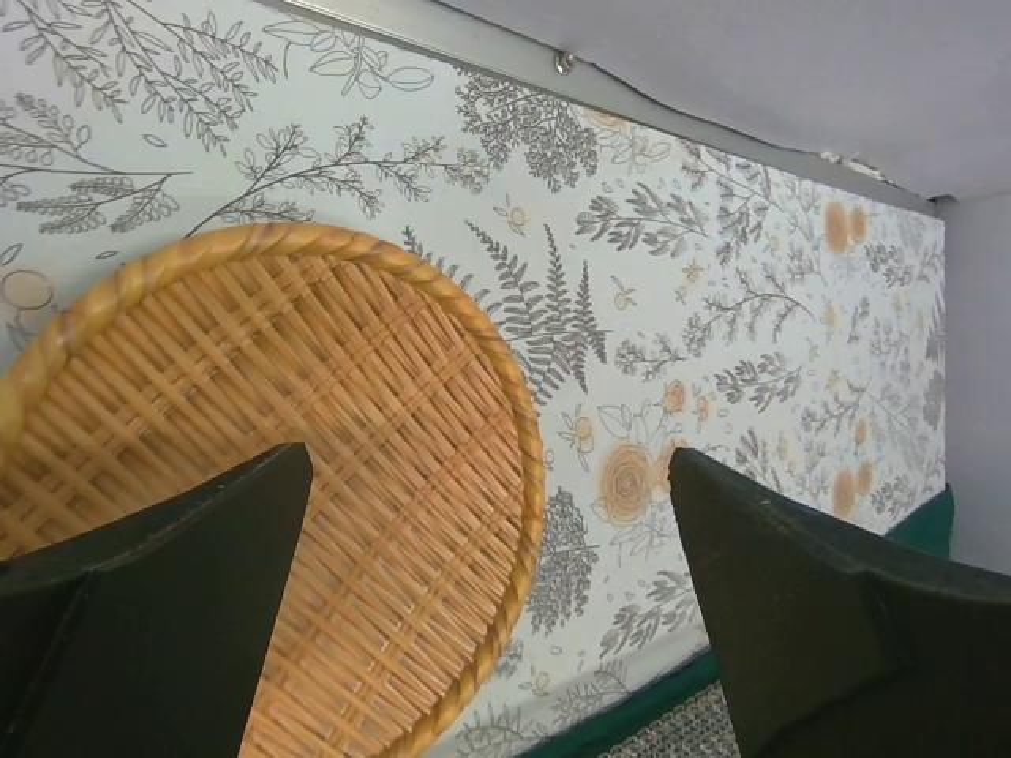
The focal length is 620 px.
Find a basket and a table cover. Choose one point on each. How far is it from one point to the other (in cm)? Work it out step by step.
Basket: pixel (237, 412), depth: about 17.9 cm
Table cover: pixel (711, 318), depth: about 35.4 cm
Difference in the image plane: about 20.5 cm
Depth difference = 35.4 - 17.9 = 17.5 cm
Total distance = sqrt(difference in the image plane^2 + depth difference^2) = sqrt(20.5^2 + 17.5^2) = 27.0 cm
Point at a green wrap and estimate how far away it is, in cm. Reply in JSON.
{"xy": [632, 719], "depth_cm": 30.6}
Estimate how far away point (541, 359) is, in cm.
27.1
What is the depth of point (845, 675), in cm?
7.6
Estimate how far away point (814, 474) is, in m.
0.44
